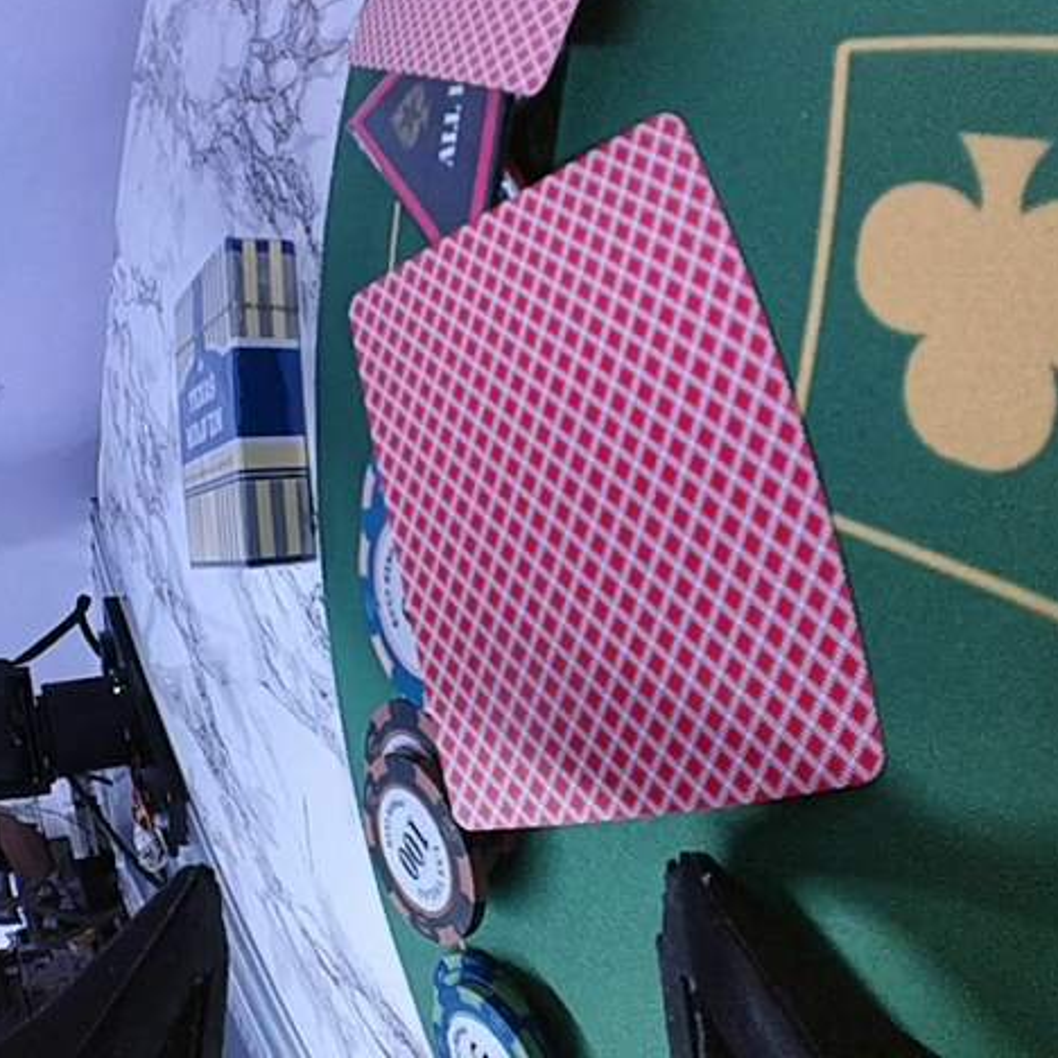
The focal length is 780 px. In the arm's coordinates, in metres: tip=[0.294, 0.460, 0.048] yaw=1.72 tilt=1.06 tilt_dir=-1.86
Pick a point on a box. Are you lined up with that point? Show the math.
Box: at (238, 317)
Spot straight below the gripper: (625, 836)
Offset right in the image: about -0.123 m
Offset up in the image: about 0.096 m
Image right, in the arm's axes = (cos(yaw), sin(yaw)) = (cos(1.72), sin(1.72)) = (-0.149, 0.989)
Image up, in the arm's axes = (-sin(yaw), cos(yaw)) = (-0.989, -0.149)
Move = offset right * image right + offset up * image up = -0.123 * (-0.149, 0.989) + 0.096 * (-0.989, -0.149) = (-0.077, -0.136) m
Target = tip + move = (0.294, 0.460) + (-0.077, -0.136) = (0.217, 0.324) m
Length of the move = sqrt((-0.077)^2 + (-0.136)^2) = 0.156 m
Lined up (within 0.02 m)? 0.156 >= 0.02, so no
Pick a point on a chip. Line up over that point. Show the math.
Chip: at (435, 878)
Spot straight below the gripper: (625, 836)
Offset right in the image: about -0.034 m
Offset up in the image: about -0.019 m
Image right, in the arm's axes = (cos(yaw), sin(yaw)) = (cos(1.72), sin(1.72)) = (-0.149, 0.989)
Image up, in the arm's axes = (-sin(yaw), cos(yaw)) = (-0.989, -0.149)
Move = offset right * image right + offset up * image up = -0.034 * (-0.149, 0.989) + (-0.019) * (-0.989, -0.149) = (0.024, -0.031) m
Target = tip + move = (0.294, 0.460) + (0.024, -0.031) = (0.318, 0.429) m
Length of the move = sqrt(0.024^2 + (-0.031)^2) = 0.039 m
Lined up before moving (within 0.02 m)? 0.039 >= 0.02, so no
